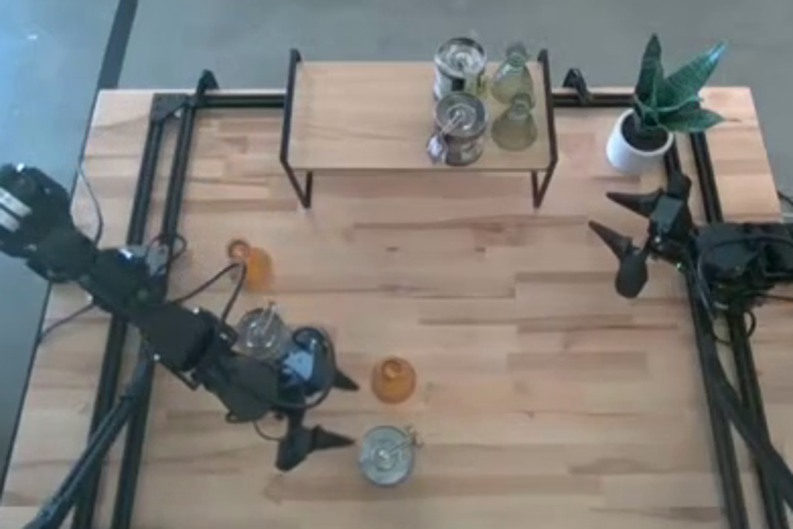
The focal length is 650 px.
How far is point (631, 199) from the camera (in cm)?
93.8
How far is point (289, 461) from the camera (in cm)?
75.2
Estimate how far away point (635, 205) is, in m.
0.945
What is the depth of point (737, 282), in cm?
85.1
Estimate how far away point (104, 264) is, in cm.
70.1
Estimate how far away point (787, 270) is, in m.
0.822
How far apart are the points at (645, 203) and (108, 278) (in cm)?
70.8
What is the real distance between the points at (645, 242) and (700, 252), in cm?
7.1
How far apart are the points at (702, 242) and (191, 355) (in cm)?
66.9
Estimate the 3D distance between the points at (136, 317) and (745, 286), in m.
0.776
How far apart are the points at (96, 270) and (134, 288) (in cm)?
4.7
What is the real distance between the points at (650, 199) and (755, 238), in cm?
16.7
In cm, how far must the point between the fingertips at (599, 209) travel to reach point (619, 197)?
3.4
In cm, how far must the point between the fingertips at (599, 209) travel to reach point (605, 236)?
4.9
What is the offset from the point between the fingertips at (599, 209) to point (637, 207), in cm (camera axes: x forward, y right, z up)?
-0.9, 5.4, 0.3
